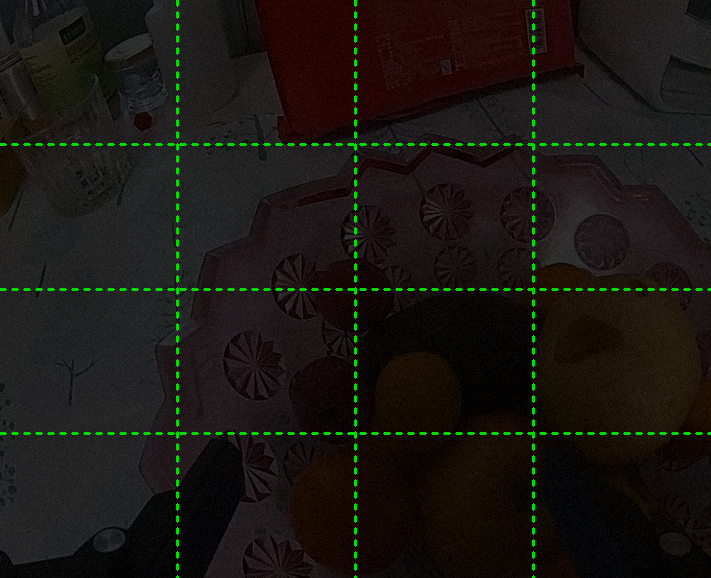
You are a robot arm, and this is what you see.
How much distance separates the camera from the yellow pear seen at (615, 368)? 134 mm
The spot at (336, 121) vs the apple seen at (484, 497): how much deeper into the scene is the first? 180 mm
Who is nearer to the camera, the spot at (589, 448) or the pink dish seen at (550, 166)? the spot at (589, 448)
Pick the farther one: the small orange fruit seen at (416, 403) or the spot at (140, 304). the spot at (140, 304)
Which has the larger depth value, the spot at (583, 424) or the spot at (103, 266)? the spot at (103, 266)
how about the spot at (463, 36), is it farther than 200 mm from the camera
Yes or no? yes
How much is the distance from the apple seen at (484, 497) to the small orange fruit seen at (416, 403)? 40 mm
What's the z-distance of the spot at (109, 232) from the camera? 305 mm
